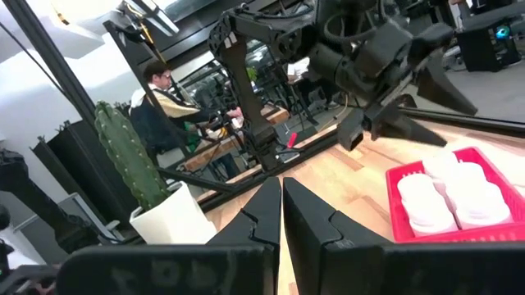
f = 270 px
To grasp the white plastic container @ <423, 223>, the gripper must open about 0.9 in.
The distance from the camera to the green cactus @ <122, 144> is 20.3 in.
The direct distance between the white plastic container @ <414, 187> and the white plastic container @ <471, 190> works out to 2.1 in.
